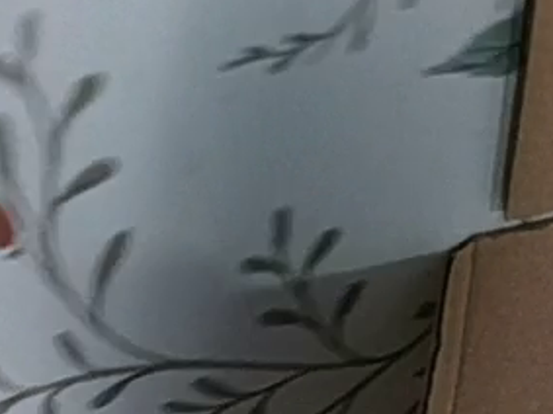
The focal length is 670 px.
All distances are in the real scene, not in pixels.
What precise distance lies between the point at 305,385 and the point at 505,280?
37 millimetres

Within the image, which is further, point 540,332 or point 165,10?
point 540,332

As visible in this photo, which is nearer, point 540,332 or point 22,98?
point 22,98

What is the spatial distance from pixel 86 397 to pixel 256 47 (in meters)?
0.06

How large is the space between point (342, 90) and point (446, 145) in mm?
19

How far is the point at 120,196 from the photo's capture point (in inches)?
3.19

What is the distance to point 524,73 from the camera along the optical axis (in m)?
0.09

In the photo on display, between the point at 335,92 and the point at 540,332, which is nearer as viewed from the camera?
the point at 335,92

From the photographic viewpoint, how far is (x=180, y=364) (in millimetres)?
95

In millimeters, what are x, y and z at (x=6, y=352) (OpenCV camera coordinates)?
(-38, 20, 86)

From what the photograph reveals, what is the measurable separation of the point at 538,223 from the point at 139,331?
65mm

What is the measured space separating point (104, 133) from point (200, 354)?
3.6cm

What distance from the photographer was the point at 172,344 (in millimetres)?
93

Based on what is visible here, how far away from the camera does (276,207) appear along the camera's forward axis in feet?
0.29

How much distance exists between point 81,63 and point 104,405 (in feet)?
0.17

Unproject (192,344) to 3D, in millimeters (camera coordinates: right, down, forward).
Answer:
(-12, 20, 94)

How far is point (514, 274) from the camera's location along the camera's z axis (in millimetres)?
106

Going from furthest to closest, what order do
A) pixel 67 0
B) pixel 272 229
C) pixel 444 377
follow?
pixel 444 377, pixel 272 229, pixel 67 0

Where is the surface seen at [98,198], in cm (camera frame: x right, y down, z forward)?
(-2.2, -0.1, 8.0)

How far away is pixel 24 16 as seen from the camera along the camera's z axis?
6.8 cm

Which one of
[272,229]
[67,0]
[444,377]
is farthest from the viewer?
[444,377]

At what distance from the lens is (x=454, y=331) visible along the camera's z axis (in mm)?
108

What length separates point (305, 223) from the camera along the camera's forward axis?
0.09m
